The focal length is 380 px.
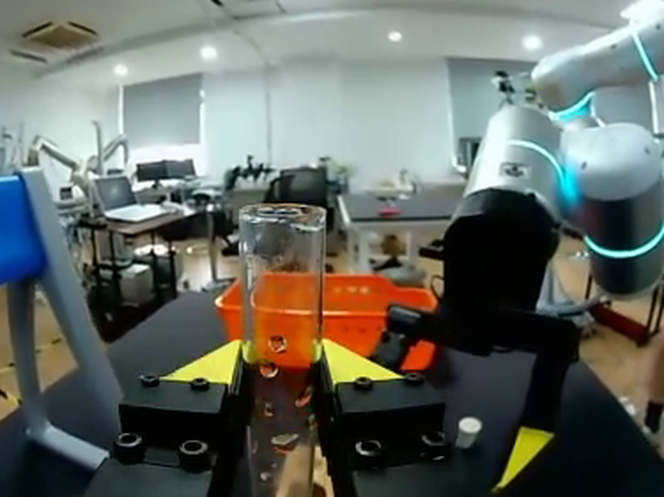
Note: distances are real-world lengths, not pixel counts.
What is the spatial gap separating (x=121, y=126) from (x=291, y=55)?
3.095m

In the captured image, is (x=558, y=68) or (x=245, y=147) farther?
(x=245, y=147)

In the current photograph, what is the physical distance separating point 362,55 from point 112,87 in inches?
163.81

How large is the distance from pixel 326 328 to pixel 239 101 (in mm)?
5224

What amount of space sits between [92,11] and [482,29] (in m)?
4.147

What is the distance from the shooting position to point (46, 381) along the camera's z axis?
4.652 ft

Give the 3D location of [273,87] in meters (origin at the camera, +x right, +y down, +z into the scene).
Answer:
(-0.790, -2.269, 4.925)

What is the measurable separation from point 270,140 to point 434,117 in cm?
235.6

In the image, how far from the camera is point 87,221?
1697mm

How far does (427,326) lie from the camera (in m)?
0.248

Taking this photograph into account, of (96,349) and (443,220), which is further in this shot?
(443,220)

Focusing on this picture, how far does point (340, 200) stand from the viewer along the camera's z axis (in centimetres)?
259.2

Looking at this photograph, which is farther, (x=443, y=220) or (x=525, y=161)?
(x=443, y=220)

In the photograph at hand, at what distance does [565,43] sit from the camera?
3.603m

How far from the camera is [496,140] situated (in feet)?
1.100

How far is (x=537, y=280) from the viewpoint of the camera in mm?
223

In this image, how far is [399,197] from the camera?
8.696 feet

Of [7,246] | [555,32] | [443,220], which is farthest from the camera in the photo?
[555,32]

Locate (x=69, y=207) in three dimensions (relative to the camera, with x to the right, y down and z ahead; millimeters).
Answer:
(-2189, -292, 2602)

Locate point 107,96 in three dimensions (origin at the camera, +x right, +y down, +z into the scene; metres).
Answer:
(-3.709, -2.492, 5.075)

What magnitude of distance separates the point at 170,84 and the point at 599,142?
5967 mm

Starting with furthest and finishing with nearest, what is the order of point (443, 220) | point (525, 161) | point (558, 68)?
1. point (443, 220)
2. point (558, 68)
3. point (525, 161)

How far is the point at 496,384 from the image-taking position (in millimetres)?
422
